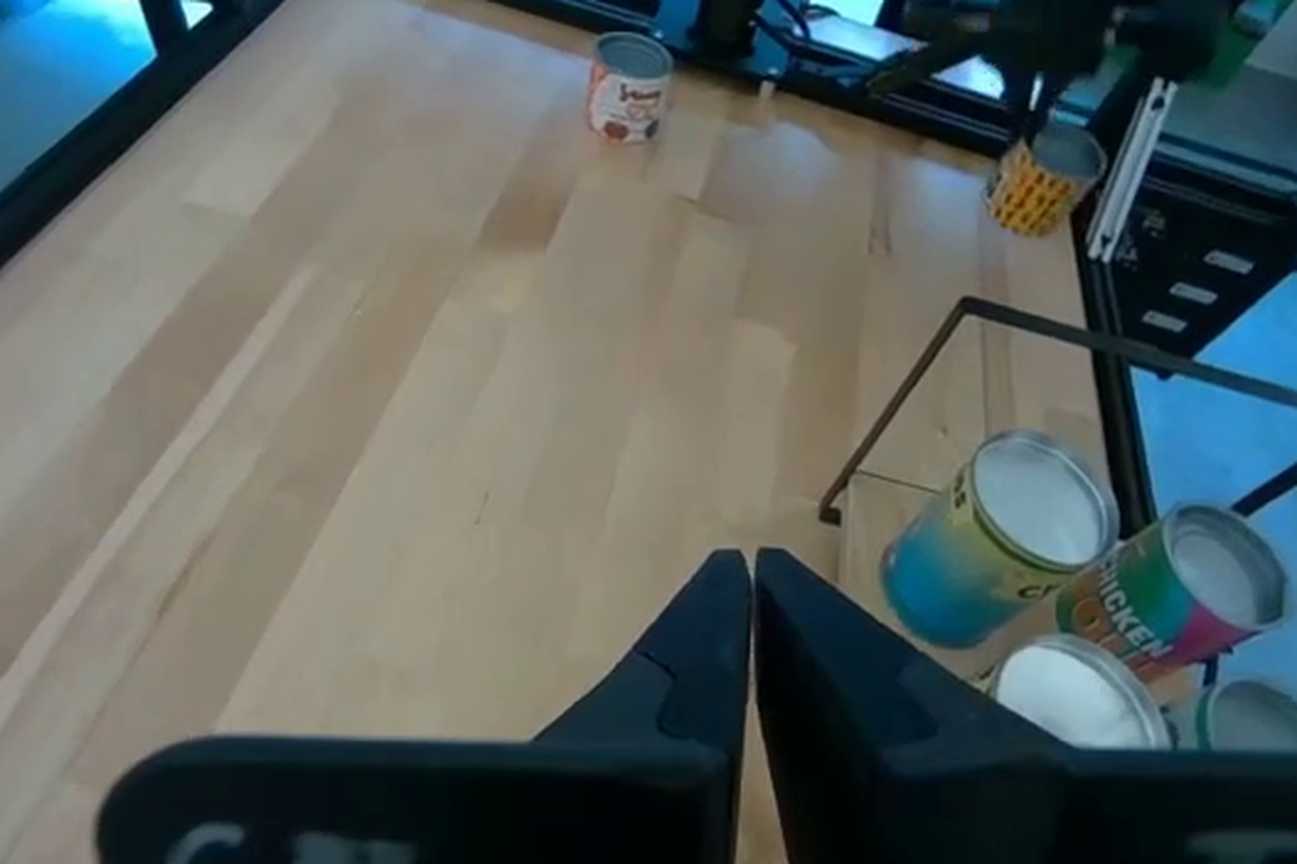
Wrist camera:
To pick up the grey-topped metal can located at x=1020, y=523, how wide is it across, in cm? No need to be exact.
~6cm
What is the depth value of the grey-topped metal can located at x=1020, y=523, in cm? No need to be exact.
~33cm
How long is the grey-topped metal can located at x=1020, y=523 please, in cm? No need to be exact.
~11cm
